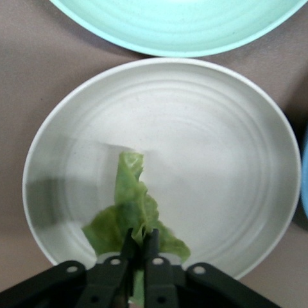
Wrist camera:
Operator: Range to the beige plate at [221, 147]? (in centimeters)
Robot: Estimated at 18.5 centimeters.
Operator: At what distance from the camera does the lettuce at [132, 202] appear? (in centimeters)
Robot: It's roughly 16.1 centimeters from the lens.
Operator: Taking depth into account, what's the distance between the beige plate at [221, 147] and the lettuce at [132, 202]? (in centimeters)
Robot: Somewhere around 7.7 centimeters.
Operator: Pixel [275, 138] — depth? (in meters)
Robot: 0.175 meters.
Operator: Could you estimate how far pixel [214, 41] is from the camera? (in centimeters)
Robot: The camera is 14.9 centimeters from pixel [214, 41].
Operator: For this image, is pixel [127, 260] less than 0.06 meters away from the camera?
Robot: Nope.
